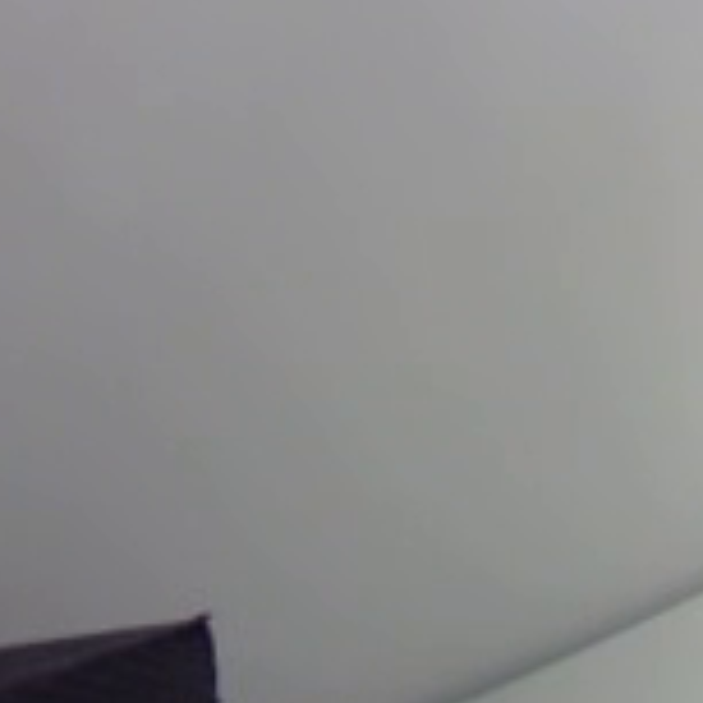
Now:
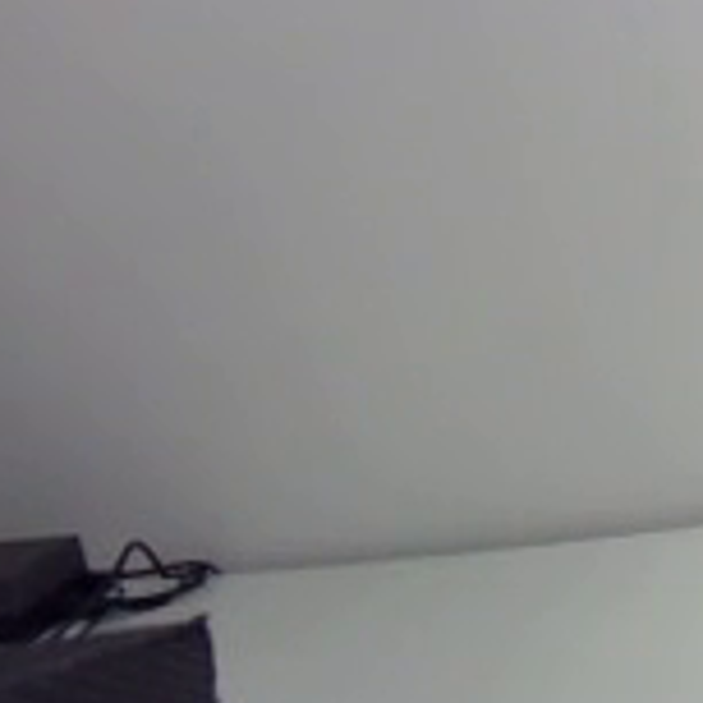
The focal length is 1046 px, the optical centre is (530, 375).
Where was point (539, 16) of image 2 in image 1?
[353, 212]
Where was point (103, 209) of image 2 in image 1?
[14, 505]
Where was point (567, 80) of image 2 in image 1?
[397, 264]
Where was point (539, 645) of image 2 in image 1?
out of view
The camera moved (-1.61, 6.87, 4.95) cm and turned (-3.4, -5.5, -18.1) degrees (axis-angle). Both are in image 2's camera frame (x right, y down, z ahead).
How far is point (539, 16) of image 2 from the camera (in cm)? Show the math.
Same point in image 1: (353, 212)
Lens distortion: too large to triangulate
Estimated depth ≈ 73.8 cm
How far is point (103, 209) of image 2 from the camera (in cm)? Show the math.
Same point in image 1: (14, 505)
Lens distortion: too large to triangulate
Estimated depth ≈ 80.4 cm
